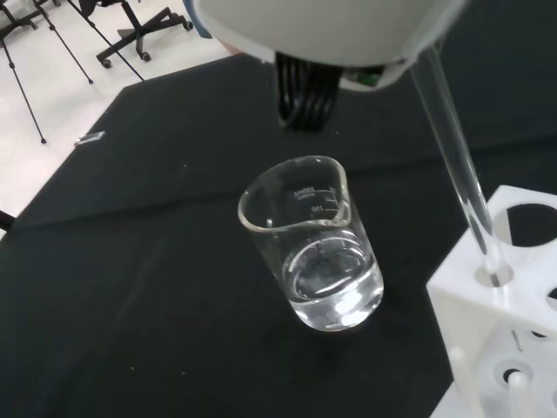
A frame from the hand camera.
camera-to-point at column 106, row 292 distance: 0.470 m.
range the point at column 258, row 280 to the point at column 272, row 104: 0.279 m.
closest between the point at column 321, row 316 and the point at column 173, row 46: The point at column 321, row 316.
camera depth of the point at column 272, row 104: 0.623 m.
the point at column 189, row 19 vs the point at column 372, row 125 farther: The point at column 189, row 19.
the point at column 258, row 280 depth: 0.409 m.
